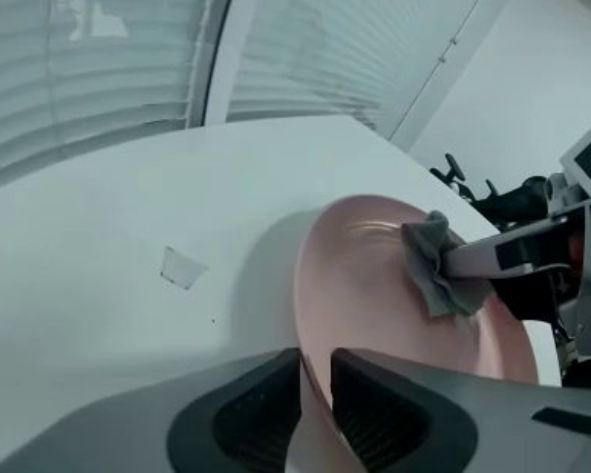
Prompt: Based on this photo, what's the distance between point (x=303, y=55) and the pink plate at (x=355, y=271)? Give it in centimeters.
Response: 35.1 cm

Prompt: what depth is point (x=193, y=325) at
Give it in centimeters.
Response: 11.6 cm

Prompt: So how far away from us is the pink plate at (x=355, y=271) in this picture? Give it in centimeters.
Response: 15.9 cm

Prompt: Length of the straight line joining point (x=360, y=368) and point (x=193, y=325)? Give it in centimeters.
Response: 8.8 cm

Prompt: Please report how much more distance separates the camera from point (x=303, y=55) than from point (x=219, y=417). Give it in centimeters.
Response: 26.0 cm

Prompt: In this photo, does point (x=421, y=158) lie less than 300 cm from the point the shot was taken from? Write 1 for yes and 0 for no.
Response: 1

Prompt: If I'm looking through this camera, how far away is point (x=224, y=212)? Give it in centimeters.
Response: 17.8 cm

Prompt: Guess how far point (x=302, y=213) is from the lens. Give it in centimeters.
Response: 20.8 cm

